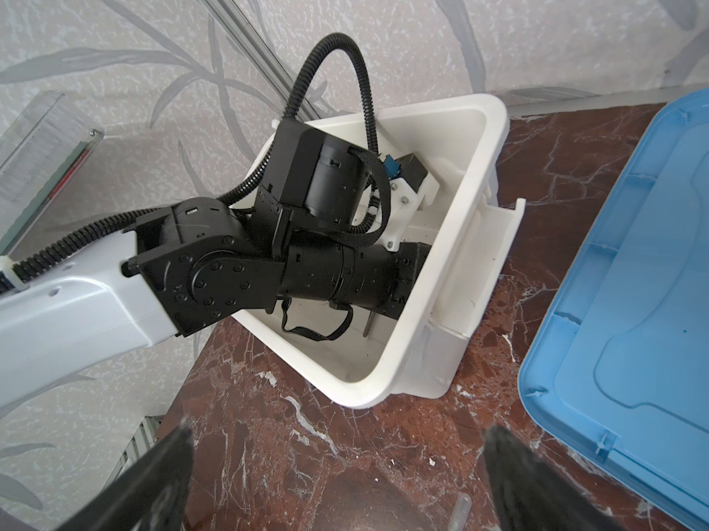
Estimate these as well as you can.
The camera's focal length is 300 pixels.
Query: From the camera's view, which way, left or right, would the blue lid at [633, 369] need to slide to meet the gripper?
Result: left
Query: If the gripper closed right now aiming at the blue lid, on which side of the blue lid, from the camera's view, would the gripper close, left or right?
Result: left
